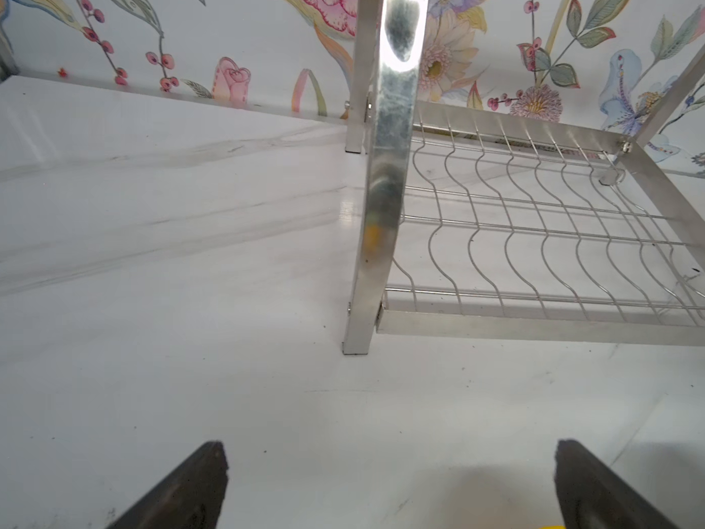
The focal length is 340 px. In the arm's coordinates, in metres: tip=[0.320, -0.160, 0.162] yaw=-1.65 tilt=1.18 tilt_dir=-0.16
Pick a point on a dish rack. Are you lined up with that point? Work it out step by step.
Dish rack: at (554, 241)
Going straight down, the gripper lands at: (345, 525)
Offset right in the image: about 0.218 m
Offset up in the image: about 0.255 m
Image right, in the arm's axes = (cos(yaw), sin(yaw)) = (cos(-1.65), sin(-1.65)) = (-0.079, -0.997)
Image up, in the arm's axes = (-sin(yaw), cos(yaw)) = (0.997, -0.079)
Move = offset right * image right + offset up * image up = 0.218 * (-0.079, -0.997) + 0.255 * (0.997, -0.079) = (0.237, -0.237) m
Target = tip + move = (0.320, -0.160) + (0.237, -0.237) = (0.557, -0.397) m
Length of the move = sqrt(0.237^2 + (-0.237)^2) = 0.335 m
Lined up (within 0.02 m)? 0.335 >= 0.02, so no
